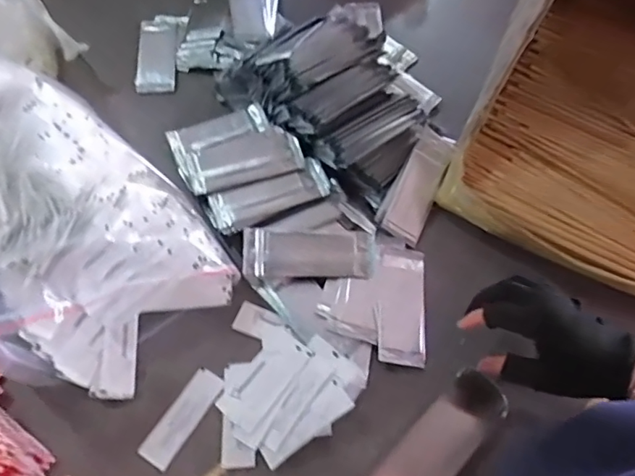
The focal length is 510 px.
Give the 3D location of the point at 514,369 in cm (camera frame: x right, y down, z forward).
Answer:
(16.6, 11.1, 43.5)

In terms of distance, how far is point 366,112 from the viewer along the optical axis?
562 mm

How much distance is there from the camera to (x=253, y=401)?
0.482 m

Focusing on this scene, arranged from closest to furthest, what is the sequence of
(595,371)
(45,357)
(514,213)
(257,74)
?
(595,371), (45,357), (514,213), (257,74)

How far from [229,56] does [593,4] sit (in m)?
0.463

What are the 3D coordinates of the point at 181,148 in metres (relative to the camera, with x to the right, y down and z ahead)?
(-0.160, -0.105, 0.605)

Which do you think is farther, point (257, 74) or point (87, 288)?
point (257, 74)

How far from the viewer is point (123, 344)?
1.611 feet

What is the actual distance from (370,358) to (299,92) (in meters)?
0.287

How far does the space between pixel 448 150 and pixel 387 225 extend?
0.399 feet

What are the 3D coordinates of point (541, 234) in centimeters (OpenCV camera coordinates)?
(23.6, -0.3, 54.1)

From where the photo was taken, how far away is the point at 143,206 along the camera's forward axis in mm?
482

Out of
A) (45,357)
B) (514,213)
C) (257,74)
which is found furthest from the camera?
(257,74)

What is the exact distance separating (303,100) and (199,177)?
13.8 centimetres

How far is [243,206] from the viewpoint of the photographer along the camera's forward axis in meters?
0.549

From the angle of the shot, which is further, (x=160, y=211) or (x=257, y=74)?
(x=257, y=74)

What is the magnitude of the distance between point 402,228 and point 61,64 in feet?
1.503

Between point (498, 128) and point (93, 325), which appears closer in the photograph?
point (93, 325)

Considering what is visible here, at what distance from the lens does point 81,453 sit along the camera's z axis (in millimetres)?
466

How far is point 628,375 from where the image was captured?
0.413 m

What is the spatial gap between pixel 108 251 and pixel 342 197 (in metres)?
0.245

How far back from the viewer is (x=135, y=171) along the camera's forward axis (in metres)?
0.525

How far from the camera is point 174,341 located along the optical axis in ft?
1.672
